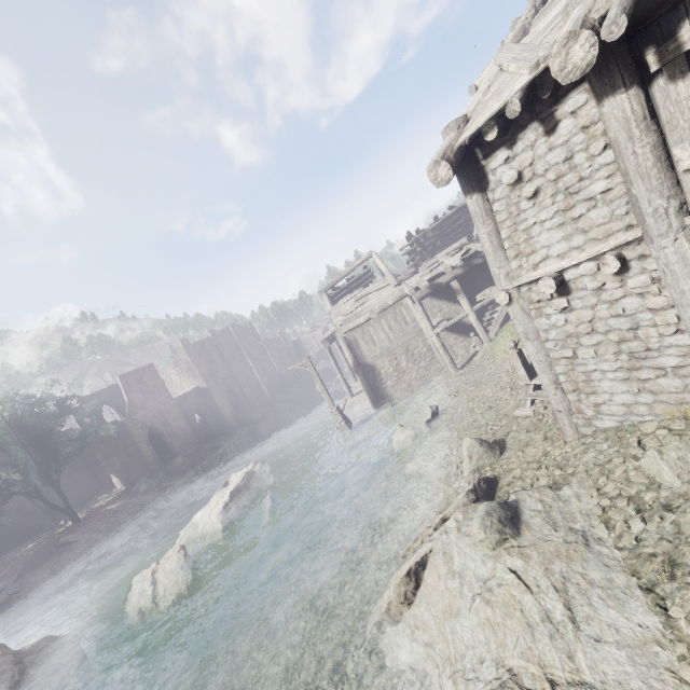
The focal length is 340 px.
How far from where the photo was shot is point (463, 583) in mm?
5676

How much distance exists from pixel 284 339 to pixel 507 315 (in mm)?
44388

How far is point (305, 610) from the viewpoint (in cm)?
904

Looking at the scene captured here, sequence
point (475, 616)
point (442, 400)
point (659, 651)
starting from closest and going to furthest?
point (659, 651)
point (475, 616)
point (442, 400)

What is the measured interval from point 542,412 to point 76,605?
23.6m

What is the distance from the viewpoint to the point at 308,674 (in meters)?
7.14

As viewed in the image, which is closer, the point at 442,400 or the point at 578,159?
the point at 578,159

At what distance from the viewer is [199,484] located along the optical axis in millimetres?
28188

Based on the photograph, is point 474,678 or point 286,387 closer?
point 474,678

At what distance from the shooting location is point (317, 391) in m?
46.8

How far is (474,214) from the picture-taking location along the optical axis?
7.08 meters

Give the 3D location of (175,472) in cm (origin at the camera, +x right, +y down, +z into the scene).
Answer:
(-1586, 1193, 3222)

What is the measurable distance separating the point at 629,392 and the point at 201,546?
17.7 m

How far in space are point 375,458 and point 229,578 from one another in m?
7.40

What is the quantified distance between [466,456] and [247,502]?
1419cm

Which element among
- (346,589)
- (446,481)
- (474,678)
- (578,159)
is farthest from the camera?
(446,481)

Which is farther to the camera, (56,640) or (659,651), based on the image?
(56,640)

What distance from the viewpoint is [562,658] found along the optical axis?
4.02m

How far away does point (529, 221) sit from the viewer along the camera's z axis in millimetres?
6410

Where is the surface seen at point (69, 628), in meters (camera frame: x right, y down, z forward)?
(-12.80, 13.15, 16.03)

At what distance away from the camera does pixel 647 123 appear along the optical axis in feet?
15.1

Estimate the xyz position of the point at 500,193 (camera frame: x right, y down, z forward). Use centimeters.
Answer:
(301, -292, 666)

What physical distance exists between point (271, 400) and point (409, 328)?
33463 millimetres
